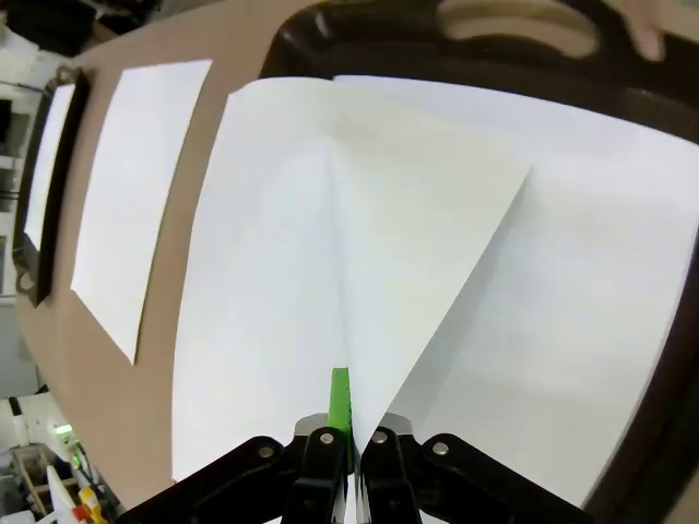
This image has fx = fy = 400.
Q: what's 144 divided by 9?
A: 144 divided by 9 is 16.
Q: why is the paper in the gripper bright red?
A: it isn't red, it's white
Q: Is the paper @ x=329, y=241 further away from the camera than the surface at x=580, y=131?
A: Yes.
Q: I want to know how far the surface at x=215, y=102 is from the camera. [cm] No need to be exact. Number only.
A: 28
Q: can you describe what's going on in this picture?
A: a black gripper with a bit of green on it is holding a white sheet of paper by its edge, and the sheet is partly folded over. there's more white paper in a dark brown tray beneath it, another sheet on the tan table to the left, and a second dark tray beyond that. some clutter is visible off the table in the lower left.
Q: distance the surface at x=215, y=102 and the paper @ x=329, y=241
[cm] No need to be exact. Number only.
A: 18
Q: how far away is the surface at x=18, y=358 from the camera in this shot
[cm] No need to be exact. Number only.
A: 339
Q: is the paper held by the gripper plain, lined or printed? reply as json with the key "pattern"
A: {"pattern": "plain"}
